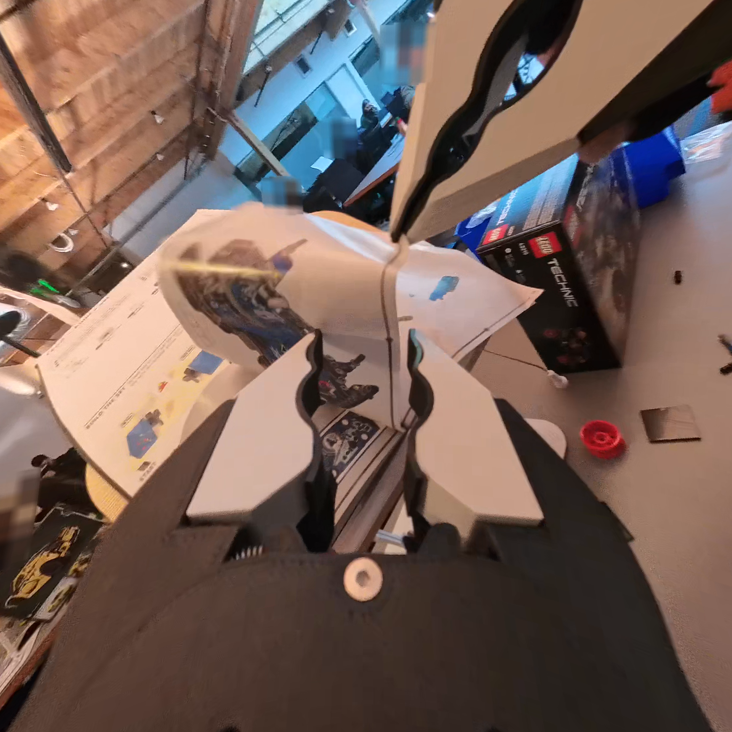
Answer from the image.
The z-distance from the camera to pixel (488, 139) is 9.6 centimeters.
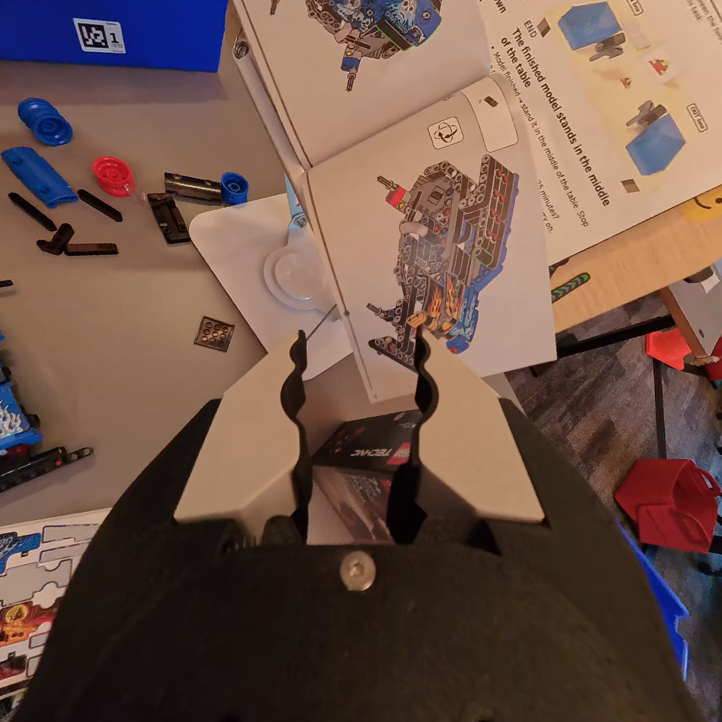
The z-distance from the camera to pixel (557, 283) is 18.8 centimeters.
